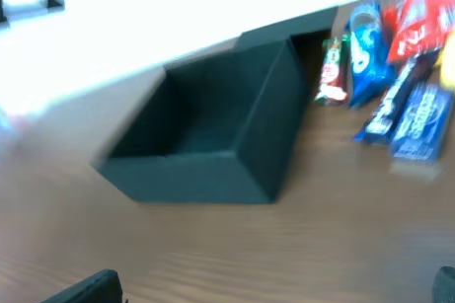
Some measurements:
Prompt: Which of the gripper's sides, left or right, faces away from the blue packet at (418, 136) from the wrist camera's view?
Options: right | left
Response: left

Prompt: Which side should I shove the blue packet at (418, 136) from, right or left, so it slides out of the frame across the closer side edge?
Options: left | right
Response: left

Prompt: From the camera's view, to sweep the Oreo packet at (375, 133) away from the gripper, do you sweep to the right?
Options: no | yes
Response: yes

